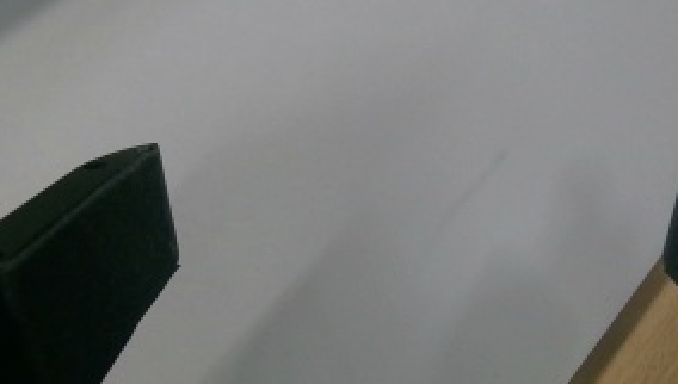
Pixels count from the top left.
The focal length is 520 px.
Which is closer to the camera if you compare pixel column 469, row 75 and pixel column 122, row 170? Pixel column 122, row 170.
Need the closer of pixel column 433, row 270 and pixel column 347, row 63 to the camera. Pixel column 433, row 270.
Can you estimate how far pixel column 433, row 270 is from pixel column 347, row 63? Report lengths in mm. 72 mm.
